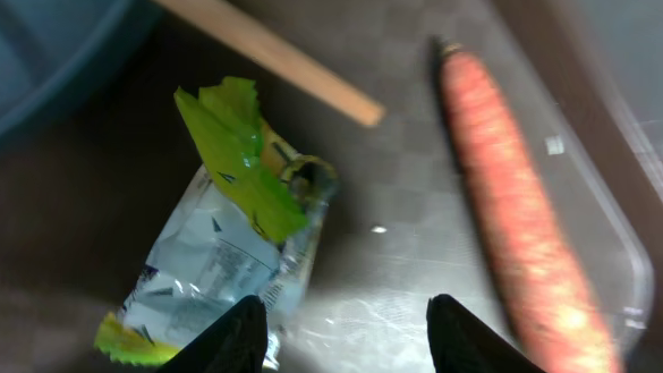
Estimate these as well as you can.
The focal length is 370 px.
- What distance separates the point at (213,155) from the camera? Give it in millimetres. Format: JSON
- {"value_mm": 88}
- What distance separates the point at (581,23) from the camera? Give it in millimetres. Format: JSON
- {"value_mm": 120}
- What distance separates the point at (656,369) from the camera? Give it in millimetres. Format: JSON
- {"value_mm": 137}
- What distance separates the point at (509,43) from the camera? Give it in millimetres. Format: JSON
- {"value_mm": 129}
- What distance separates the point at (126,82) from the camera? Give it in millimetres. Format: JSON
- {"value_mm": 121}
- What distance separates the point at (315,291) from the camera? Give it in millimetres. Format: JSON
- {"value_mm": 132}
